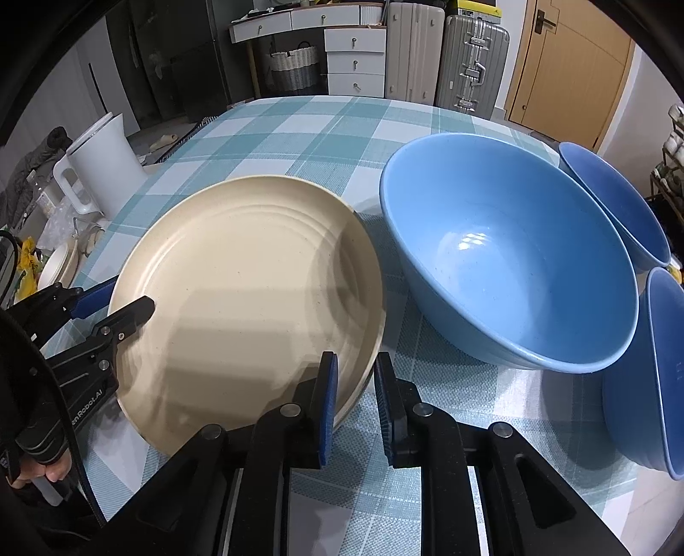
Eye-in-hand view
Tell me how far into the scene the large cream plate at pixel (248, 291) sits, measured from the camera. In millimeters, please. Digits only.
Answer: 162
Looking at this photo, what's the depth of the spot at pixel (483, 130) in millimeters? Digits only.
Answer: 329
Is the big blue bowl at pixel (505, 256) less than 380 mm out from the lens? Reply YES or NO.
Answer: YES
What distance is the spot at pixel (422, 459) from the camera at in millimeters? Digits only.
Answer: 62
